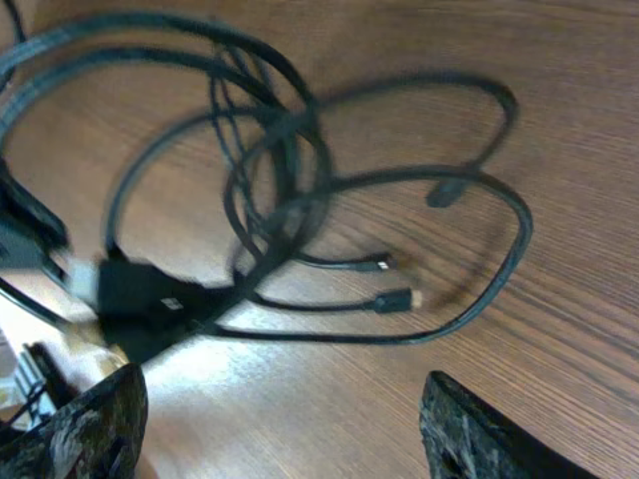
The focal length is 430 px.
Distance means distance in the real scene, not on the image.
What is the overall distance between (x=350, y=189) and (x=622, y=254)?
161 mm

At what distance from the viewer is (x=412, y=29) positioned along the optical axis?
0.976 feet

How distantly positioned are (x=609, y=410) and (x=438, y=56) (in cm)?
22.0

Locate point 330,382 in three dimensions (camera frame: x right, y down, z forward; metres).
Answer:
(0.007, 0.100, 0.305)

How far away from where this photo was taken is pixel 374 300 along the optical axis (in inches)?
11.40

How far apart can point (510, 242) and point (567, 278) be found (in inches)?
1.30

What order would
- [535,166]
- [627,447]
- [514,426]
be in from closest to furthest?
[514,426] → [627,447] → [535,166]

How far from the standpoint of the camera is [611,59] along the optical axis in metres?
0.23

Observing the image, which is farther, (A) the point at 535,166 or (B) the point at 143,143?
(B) the point at 143,143

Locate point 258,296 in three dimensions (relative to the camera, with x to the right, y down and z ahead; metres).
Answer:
(-0.050, 0.046, 0.351)

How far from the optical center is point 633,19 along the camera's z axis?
0.23 m

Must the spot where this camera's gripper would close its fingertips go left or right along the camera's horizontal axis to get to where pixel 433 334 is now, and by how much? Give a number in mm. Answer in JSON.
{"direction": "right", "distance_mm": 75}

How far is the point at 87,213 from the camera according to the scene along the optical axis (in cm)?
54.0

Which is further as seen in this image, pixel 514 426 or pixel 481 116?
pixel 481 116

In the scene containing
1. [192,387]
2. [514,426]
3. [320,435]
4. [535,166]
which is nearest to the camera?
[514,426]

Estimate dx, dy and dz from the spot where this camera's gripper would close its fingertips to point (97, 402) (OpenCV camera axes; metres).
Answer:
(-0.030, -0.007, -0.024)

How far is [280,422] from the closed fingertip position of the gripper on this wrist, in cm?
25.6

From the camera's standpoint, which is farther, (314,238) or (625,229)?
(314,238)

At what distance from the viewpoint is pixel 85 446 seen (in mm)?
62

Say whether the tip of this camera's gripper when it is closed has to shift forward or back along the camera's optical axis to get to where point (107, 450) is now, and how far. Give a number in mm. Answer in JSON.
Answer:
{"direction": "back", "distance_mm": 24}

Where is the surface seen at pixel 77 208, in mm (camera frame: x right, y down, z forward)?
(-326, -42, 557)

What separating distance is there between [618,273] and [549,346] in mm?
49

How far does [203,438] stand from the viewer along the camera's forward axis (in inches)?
14.78

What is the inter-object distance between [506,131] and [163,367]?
1.184 feet

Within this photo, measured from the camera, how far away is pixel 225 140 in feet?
1.30

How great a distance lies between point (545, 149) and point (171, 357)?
355 mm

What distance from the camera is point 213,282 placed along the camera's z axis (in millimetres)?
384
